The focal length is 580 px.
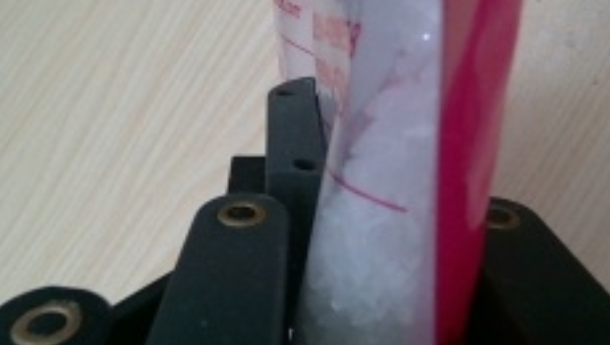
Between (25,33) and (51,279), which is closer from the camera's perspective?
(51,279)

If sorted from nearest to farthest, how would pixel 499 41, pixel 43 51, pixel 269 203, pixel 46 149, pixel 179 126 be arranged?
pixel 499 41, pixel 269 203, pixel 179 126, pixel 46 149, pixel 43 51

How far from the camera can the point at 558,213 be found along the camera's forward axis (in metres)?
0.156

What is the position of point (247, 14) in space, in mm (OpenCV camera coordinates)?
(-25, -70, 250)

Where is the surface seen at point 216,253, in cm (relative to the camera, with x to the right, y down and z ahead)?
(-1.1, 1.0, 7.1)

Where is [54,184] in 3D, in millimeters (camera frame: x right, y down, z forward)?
(-120, 6, 274)

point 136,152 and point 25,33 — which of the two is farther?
point 25,33

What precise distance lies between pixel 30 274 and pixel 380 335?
0.235 m

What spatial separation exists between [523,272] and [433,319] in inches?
0.59

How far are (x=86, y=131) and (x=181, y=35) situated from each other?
0.217ft

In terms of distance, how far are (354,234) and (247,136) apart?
6.45 inches

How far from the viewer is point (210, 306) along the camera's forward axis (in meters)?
0.062

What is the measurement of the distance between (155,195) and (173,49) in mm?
73

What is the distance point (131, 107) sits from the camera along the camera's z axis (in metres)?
0.266

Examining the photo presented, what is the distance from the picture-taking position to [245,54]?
0.241m

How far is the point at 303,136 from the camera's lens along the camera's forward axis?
9.3 cm

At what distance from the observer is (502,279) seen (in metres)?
0.068

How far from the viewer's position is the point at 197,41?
0.261 metres

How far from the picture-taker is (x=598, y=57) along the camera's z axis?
16.6 cm

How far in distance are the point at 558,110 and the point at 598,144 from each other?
1.5 cm

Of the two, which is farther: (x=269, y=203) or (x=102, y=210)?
(x=102, y=210)

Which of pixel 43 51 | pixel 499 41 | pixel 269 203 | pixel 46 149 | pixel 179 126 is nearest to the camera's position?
pixel 499 41

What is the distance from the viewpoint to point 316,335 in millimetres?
68
